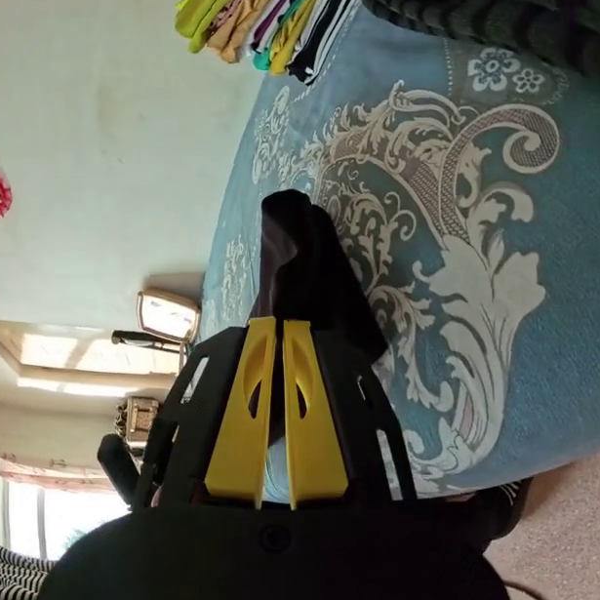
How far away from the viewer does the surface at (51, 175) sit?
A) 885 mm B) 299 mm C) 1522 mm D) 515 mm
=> A
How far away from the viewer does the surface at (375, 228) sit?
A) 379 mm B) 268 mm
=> B
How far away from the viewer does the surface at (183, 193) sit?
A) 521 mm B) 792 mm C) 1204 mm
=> C
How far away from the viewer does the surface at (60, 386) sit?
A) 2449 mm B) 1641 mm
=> A
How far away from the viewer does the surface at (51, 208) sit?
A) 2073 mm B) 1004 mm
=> B
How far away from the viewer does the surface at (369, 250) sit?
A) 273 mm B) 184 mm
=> A
